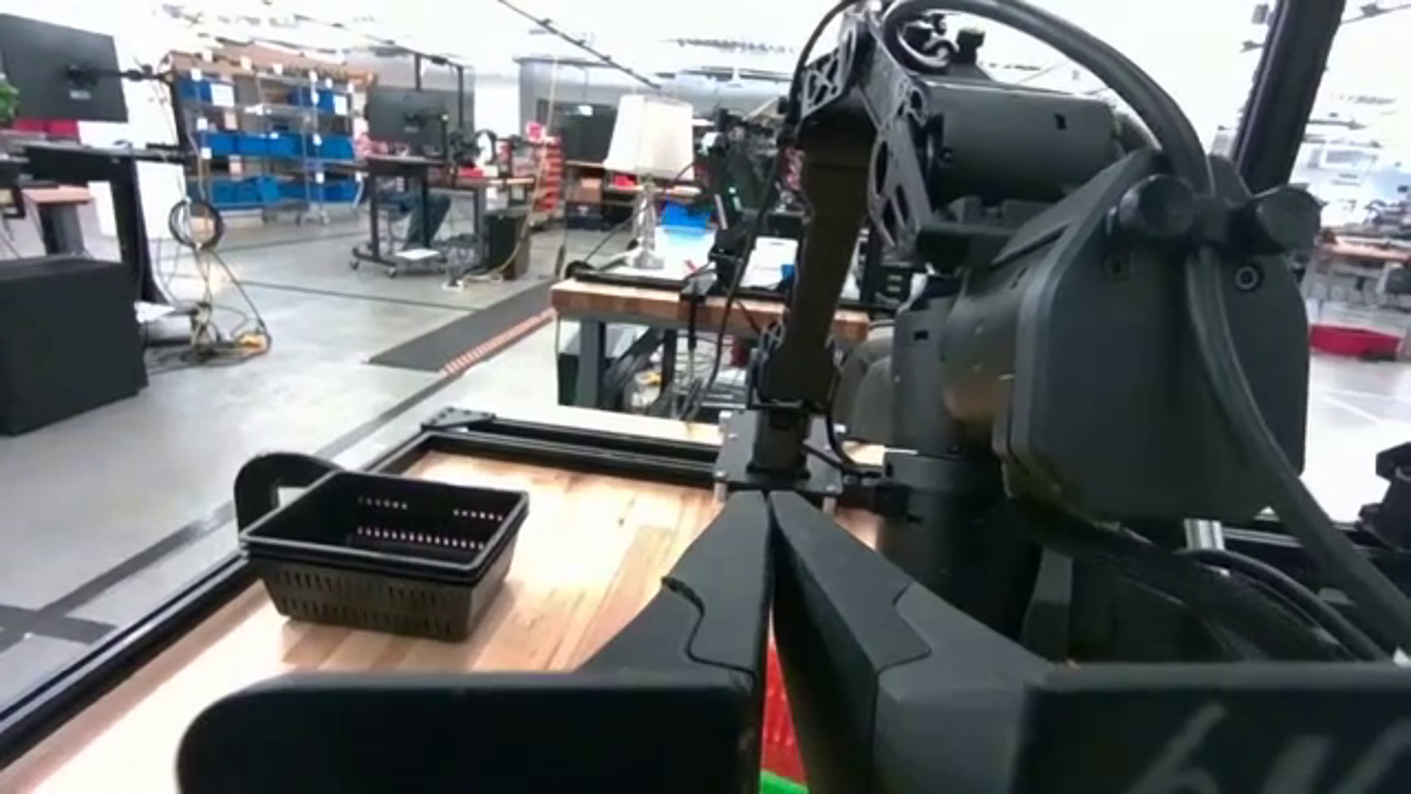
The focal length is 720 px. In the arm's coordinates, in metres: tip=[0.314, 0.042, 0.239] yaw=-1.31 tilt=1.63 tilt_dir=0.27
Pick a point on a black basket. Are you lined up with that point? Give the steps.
Black basket: pixel (404, 585)
Where the gripper would land if lowered straight down: below the image
Offset right in the image ≈ -0.187 m
Offset up in the image ≈ 0.297 m
Image right, in the arm's axes = (cos(yaw), sin(yaw)) = (cos(-1.31), sin(-1.31)) = (0.258, -0.966)
Image up, in the arm's axes = (-sin(yaw), cos(yaw)) = (0.966, 0.258)
Move = offset right × image right + offset up × image up = -0.187 × (0.258, -0.966) + 0.297 × (0.966, 0.258) = (0.239, 0.257) m
Goal = tip + move = (0.314, 0.042) + (0.239, 0.257) = (0.553, 0.299) m
Length of the move = √(0.239² + 0.257²) = 0.351 m
Lined up (within 0.02 m)? 0.351 ≥ 0.02, so no
